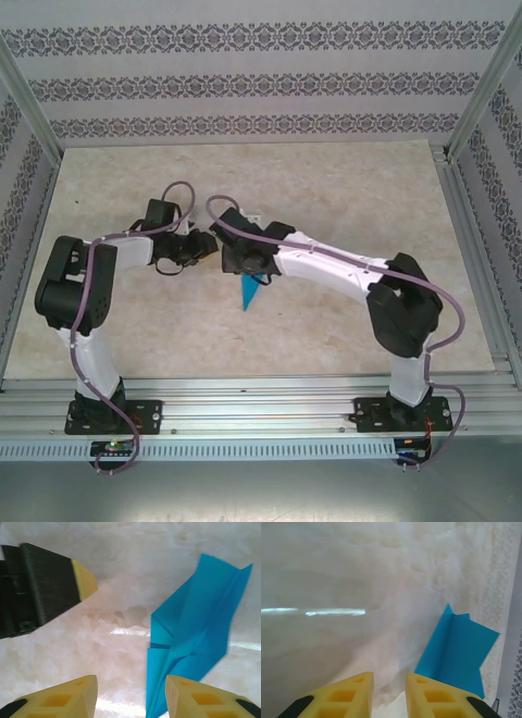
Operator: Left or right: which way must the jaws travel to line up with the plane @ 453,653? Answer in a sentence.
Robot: The answer is right.
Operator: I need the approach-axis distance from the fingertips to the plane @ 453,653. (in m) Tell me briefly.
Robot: Something like 0.079 metres.
